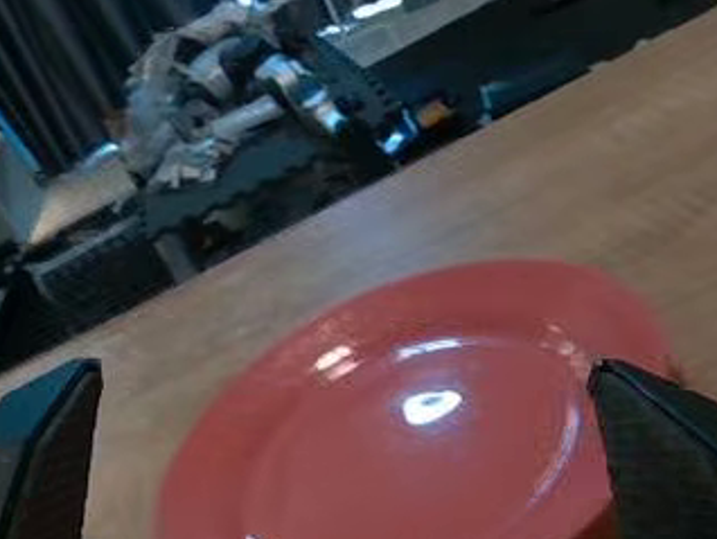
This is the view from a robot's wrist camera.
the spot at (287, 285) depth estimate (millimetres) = 569
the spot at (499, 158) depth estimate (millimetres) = 600
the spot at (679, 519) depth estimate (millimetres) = 90
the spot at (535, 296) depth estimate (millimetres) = 386
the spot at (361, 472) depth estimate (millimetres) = 351
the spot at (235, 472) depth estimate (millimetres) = 381
